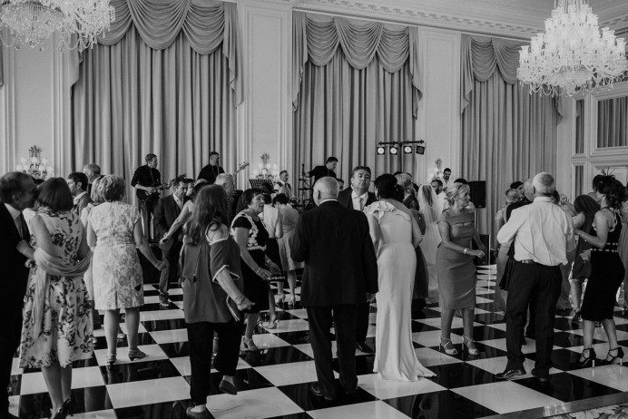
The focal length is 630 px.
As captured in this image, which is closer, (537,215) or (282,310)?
(537,215)

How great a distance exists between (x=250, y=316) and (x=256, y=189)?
3.57 ft

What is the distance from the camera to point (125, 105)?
1119 cm

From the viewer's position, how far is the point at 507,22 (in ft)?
45.0

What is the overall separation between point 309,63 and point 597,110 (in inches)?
239

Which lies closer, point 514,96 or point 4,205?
point 4,205

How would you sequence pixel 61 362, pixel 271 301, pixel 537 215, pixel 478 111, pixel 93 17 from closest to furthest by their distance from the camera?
pixel 61 362, pixel 537 215, pixel 271 301, pixel 93 17, pixel 478 111

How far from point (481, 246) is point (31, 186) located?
3.46 metres

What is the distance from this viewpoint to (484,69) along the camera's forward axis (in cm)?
1402

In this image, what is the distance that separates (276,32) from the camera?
39.1 ft

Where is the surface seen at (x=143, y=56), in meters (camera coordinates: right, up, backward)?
(-3.02, 2.72, -11.26)

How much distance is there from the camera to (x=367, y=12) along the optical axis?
12.7 m

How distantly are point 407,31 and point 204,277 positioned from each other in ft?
35.2

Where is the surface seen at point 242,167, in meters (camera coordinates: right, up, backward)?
(-1.21, 0.72, -10.74)

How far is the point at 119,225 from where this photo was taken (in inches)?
186

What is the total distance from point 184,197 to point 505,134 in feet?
28.3

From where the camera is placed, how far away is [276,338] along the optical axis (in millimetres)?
5794

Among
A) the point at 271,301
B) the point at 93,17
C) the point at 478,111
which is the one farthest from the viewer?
the point at 478,111

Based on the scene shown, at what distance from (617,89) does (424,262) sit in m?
8.46

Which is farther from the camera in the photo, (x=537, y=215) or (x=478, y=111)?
(x=478, y=111)

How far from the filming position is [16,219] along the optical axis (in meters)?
3.65

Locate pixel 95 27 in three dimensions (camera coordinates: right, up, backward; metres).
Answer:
(-2.88, 2.40, -8.40)

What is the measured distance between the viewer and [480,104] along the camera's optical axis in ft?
46.3
